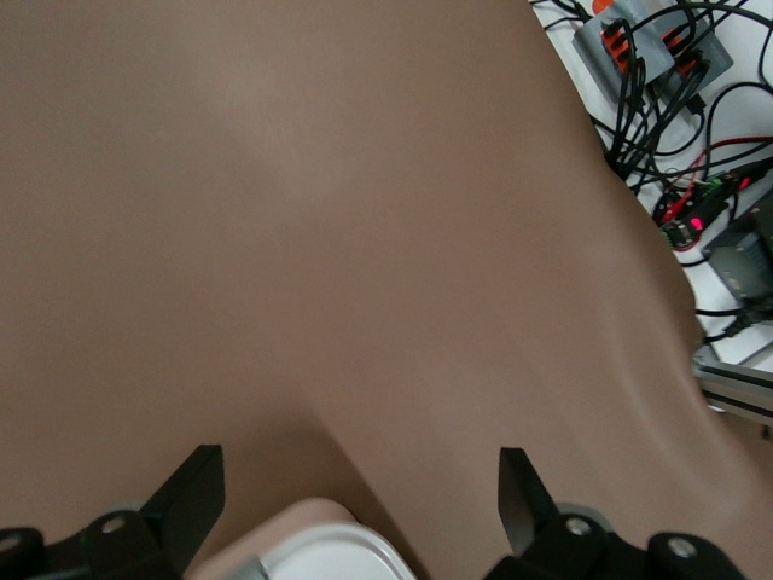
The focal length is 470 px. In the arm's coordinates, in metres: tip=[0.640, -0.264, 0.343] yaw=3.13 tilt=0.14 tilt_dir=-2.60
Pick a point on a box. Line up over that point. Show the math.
Box: pixel (320, 550)
Going straight down, the gripper lands at: (343, 349)
Error right in the image ≈ -0.023 m
Error up in the image ≈ -0.136 m
Image right, in the arm's axes = (cos(yaw), sin(yaw)) = (cos(3.13), sin(3.13)) = (-1.000, 0.012)
Image up, in the arm's axes = (-sin(yaw), cos(yaw)) = (-0.012, -1.000)
Move = error right × image right + error up × image up = -0.023 × (-1.000, 0.012) + (-0.136) × (-0.012, -1.000) = (0.025, 0.136) m
New position = tip + move = (0.640, -0.264) + (0.025, 0.136) = (0.665, -0.128) m
Distance to move = √(0.025² + 0.136²) = 0.138 m
Already lined up (within 0.02 m)? 0.138 ≥ 0.02, so no
